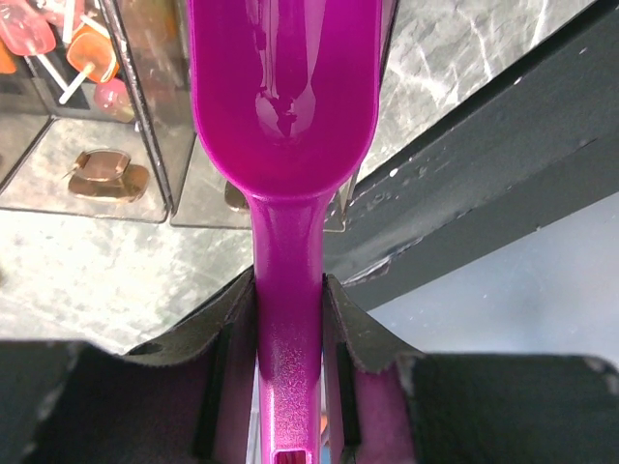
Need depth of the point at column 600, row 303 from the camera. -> The point at column 600, row 303 lies at roughly 34.1 cm from the camera.
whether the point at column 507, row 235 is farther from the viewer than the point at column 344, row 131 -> yes
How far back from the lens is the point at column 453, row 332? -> The depth at the point at column 453, row 332 is 40.5 cm.
